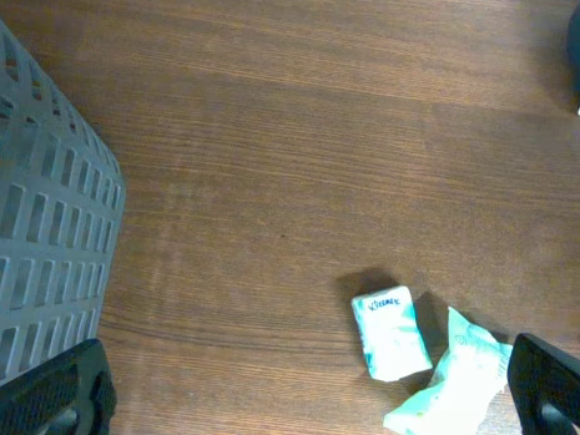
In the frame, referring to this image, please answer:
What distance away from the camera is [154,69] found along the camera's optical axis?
1.423ft

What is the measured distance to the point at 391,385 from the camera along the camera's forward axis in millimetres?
373

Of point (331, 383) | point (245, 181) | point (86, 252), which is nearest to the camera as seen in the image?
point (86, 252)

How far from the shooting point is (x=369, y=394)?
0.372 meters

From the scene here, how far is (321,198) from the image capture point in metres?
0.405

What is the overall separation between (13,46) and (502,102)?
1.391 feet

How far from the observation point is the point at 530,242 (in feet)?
1.290

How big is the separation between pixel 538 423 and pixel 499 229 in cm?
35.7

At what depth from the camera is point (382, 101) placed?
0.422 metres

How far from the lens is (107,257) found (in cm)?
38.4

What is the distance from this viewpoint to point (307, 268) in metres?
0.394

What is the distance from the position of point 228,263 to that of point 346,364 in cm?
14.7

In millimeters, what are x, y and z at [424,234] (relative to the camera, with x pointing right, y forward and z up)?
(135, 397, -17)

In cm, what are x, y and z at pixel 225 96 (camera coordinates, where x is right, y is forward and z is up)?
(-6.7, 42.7, 12.6)

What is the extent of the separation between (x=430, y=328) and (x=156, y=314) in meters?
0.261

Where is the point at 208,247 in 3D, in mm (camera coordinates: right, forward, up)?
(-78, 399, -29)

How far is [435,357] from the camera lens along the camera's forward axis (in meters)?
0.376

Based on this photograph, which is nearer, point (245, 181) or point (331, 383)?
point (331, 383)

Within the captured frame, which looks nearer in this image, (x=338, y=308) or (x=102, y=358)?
(x=102, y=358)

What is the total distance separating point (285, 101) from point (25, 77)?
25.0 centimetres

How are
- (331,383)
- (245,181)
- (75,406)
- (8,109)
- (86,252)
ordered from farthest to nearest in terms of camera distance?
(245,181) > (331,383) > (86,252) > (8,109) > (75,406)

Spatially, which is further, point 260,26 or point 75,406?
point 260,26

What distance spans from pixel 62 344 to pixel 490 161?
42.0 cm
